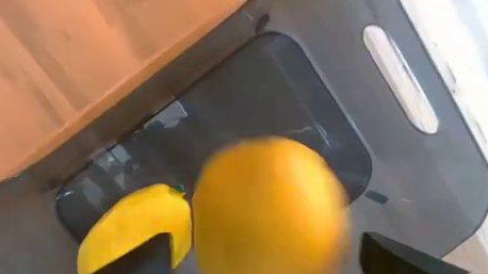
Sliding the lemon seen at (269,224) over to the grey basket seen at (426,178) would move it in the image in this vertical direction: up.
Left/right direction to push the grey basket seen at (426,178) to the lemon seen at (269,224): left.
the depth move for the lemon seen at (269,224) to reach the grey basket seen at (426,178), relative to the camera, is farther
